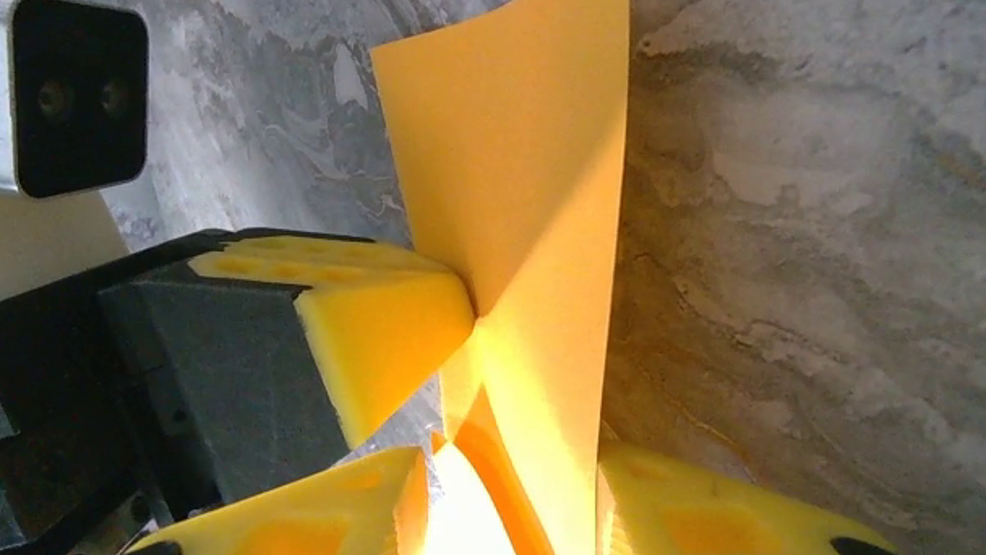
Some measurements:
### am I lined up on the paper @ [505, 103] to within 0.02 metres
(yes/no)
no

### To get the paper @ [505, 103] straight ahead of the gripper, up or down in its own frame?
up

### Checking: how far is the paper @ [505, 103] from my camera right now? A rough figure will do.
0.12 metres

